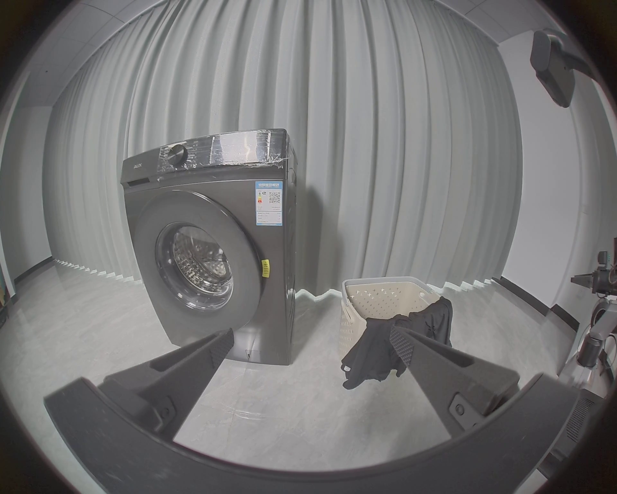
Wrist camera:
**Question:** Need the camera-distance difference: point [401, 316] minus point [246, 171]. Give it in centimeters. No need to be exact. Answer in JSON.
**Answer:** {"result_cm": 11}

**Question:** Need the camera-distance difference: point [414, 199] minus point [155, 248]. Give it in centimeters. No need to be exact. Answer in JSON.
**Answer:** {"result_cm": 51}

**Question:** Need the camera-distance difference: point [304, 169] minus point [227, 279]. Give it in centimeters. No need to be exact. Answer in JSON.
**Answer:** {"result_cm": 40}

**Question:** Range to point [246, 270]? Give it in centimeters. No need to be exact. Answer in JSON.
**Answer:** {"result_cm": 42}

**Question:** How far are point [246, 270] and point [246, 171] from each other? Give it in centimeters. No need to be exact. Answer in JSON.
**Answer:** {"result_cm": 25}

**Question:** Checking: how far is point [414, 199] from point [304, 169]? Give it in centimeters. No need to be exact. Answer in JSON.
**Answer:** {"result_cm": 71}

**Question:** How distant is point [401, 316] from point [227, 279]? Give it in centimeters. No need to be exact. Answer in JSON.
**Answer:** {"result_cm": 58}

